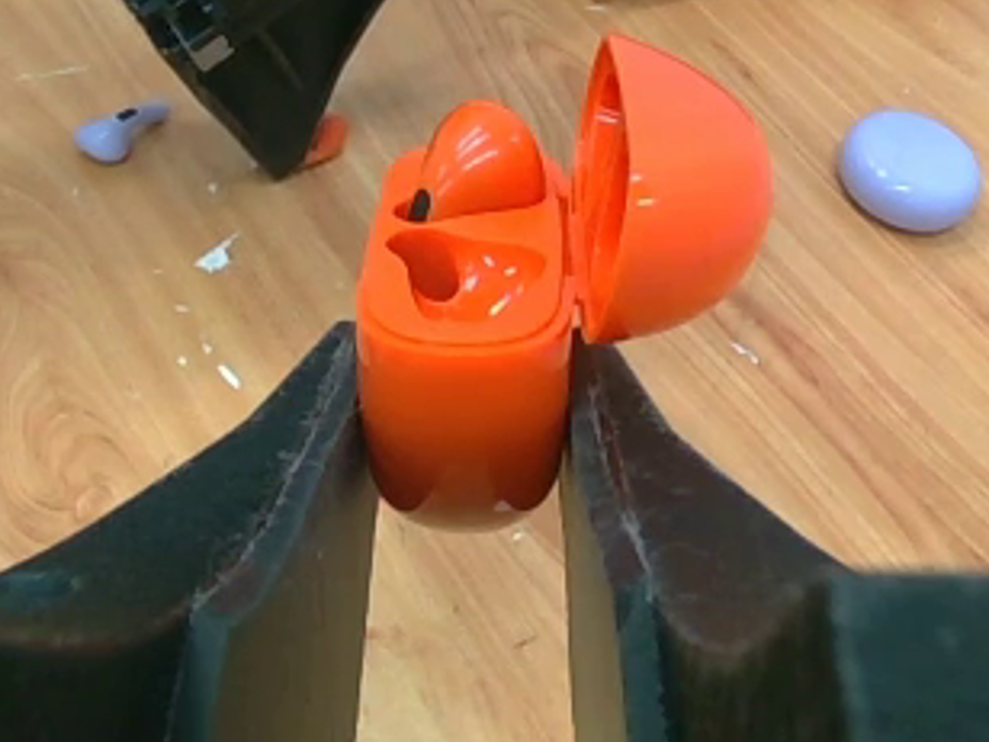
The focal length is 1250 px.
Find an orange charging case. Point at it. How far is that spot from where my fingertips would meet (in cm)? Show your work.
Where the fingertips would meet: pixel (472, 358), depth ≈ 14.9 cm
Orange charging case: pixel (518, 252), depth ≈ 12.4 cm
Forward = object depth − fingertip depth = 12.4 − 14.9 = -2.5 cm
Right of the fingertips ≈ 0.6 cm
Down from the fingertips ≈ -1.4 cm
Total distance = √(forward² + right² + down²) = √((-2.5)² + 0.6² + (-1.4)²) = 2.9 cm
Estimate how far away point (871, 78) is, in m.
0.490
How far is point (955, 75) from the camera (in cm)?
50.2
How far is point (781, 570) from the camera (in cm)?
8.0
